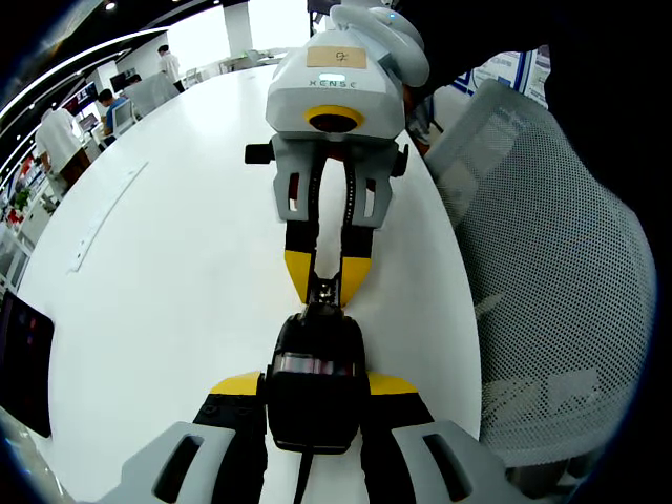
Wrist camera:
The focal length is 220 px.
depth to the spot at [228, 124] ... 40.4cm
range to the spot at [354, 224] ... 15.2cm
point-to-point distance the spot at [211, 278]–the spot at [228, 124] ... 41.0cm
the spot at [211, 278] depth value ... 20.0cm
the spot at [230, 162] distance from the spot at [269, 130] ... 11.9cm
